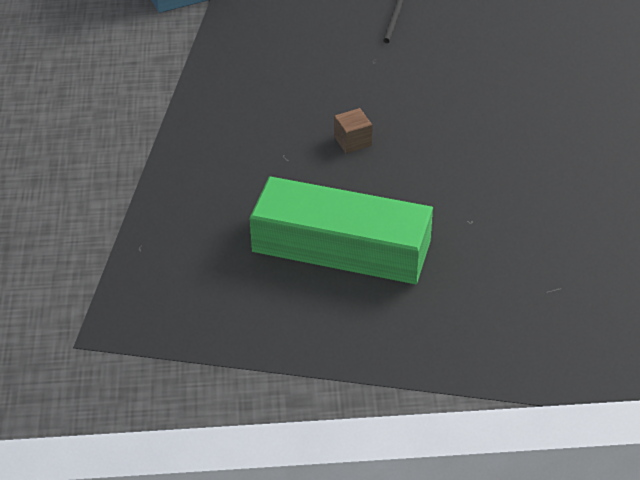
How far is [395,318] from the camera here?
797mm

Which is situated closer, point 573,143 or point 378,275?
point 378,275

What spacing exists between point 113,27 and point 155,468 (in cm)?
61.4

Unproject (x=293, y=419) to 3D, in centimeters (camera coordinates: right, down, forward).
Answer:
(-1.6, 10.6, 74.4)

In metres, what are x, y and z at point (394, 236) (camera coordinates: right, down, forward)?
(0.047, -0.002, 0.801)

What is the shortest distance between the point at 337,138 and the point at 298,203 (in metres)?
0.108

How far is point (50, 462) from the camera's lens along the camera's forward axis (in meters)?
0.477

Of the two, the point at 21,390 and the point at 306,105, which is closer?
the point at 21,390

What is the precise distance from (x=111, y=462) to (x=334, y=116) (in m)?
0.472

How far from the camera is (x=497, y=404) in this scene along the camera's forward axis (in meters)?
0.750

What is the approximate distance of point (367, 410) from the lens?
748 mm

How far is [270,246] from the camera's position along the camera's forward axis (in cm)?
83.0

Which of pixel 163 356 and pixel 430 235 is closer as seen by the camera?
pixel 163 356

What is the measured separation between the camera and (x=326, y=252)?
819mm

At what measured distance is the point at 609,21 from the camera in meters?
1.019

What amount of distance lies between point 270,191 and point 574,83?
27.6 cm

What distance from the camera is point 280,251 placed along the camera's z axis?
0.830 metres
